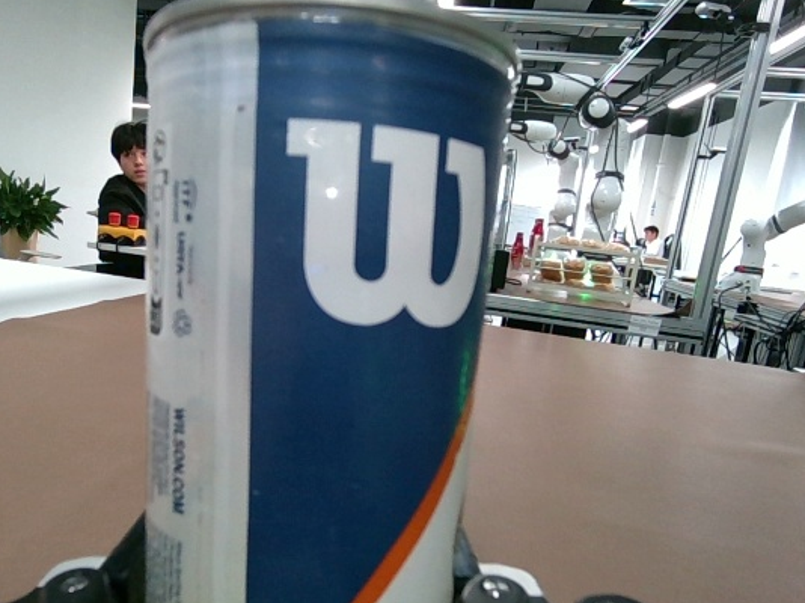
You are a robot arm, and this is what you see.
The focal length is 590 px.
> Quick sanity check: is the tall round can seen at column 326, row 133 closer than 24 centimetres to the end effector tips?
yes
